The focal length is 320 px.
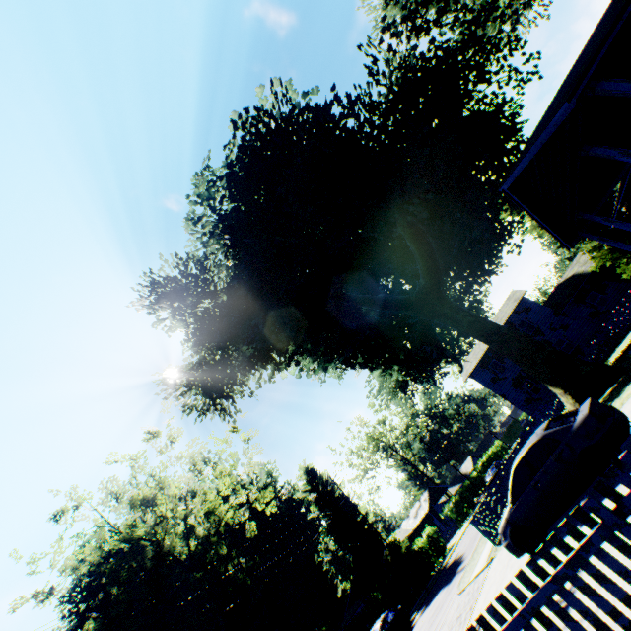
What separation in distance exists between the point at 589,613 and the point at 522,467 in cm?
655

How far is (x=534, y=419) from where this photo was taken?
26234 mm

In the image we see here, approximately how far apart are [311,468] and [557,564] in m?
43.3

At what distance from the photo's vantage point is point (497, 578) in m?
10.4

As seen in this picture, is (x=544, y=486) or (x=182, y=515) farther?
(x=182, y=515)

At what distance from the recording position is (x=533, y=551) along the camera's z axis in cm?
843

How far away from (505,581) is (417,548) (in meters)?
28.9

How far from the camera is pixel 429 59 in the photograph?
670 inches

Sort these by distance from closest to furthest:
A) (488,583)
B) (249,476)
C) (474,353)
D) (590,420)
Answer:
(590,420), (488,583), (474,353), (249,476)

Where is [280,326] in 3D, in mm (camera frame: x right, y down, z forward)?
(-2144, 695, 19328)

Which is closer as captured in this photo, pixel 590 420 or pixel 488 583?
pixel 590 420

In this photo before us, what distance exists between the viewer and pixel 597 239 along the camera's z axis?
44.4 feet

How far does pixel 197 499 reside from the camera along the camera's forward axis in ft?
85.3

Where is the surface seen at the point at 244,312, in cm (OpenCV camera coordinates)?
(-458, -22, 2022)

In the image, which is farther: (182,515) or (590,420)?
(182,515)

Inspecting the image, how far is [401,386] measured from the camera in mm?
24812

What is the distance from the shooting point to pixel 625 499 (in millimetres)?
2982

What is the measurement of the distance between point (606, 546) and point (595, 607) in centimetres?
134

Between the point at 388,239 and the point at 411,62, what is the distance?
10814 millimetres

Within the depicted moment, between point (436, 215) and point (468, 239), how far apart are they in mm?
2448

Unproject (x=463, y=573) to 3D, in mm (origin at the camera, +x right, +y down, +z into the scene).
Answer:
(7488, 13011, 15922)

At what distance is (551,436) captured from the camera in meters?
8.24

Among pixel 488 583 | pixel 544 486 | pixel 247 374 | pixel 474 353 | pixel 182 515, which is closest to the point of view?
pixel 544 486
